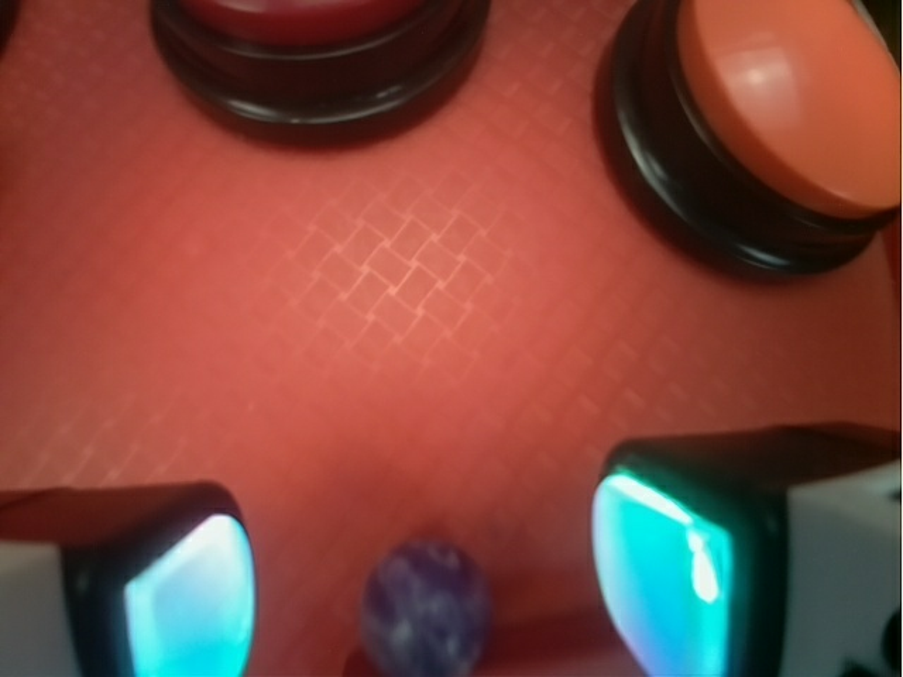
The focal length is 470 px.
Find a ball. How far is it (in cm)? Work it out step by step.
Position in the image: (425, 607)
Edges: (361, 607), (490, 607)
Size in pixels = 490 - 361 = 129 px
Actual size ≈ 2.5 cm
Distance = focal length × actual size / size in pixels = 470 × 2.5 / 129 = 9.1 cm
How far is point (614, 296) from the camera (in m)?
0.119
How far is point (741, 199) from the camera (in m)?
0.098
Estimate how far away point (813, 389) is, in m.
0.120
